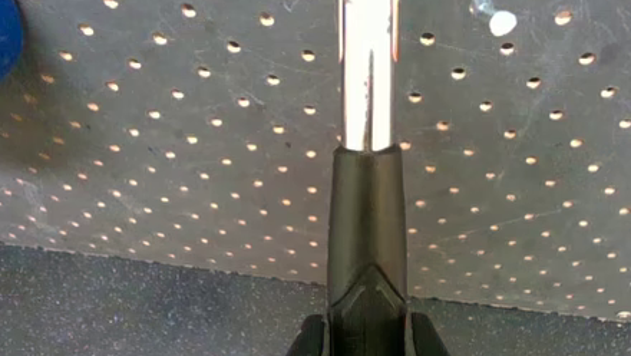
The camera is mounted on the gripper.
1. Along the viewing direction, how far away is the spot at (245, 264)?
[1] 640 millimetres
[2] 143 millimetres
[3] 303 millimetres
3
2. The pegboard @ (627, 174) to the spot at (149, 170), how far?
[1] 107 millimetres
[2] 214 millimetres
2
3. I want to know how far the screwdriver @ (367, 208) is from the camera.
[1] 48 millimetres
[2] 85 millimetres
2
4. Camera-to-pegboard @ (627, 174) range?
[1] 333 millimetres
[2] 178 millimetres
2
